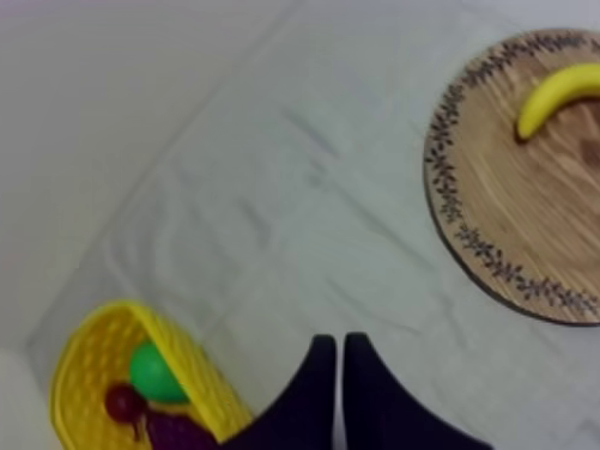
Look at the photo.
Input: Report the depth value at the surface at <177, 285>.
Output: The depth is 566 mm.
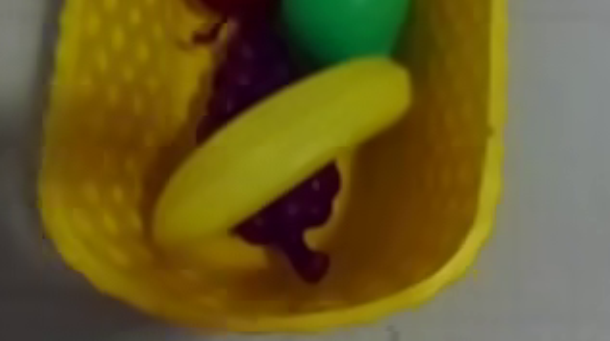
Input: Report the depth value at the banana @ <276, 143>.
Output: The depth is 314 mm.
